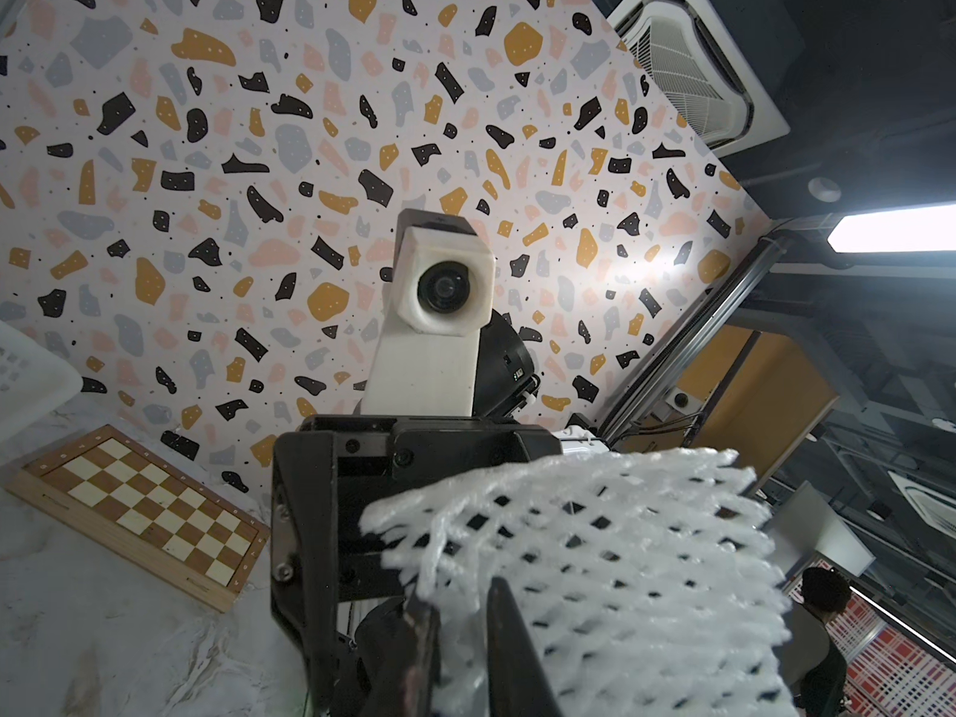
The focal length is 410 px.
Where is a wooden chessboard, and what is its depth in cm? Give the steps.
Position in the image: (100, 483)
Endpoints: (115, 552), (167, 463)
Size in pixels = √((167 - 115)² + (552 - 463)²) = 103 px
True size ≈ 11.3 cm
Distance = focal length · true size / size in pixels = 410 · 11.3 / 103 = 45.0 cm
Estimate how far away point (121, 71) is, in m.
0.539
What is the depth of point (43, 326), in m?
0.579
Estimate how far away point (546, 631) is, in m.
0.094
